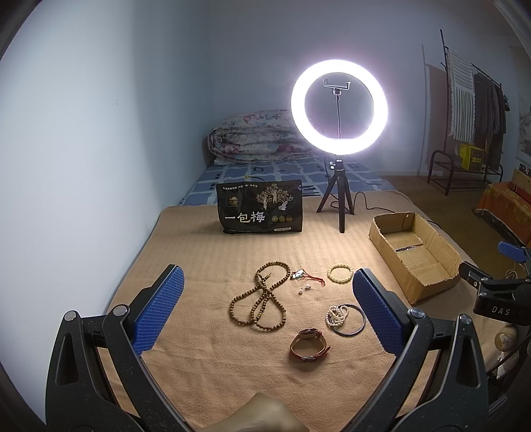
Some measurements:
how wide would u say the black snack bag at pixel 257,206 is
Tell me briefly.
Just about 14.5 centimeters.
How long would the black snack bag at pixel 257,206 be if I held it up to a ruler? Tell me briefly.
Around 23.6 centimeters long.
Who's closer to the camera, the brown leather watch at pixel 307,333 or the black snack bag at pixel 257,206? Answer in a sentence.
That would be the brown leather watch.
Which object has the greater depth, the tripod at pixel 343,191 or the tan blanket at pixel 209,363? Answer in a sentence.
The tripod is further away.
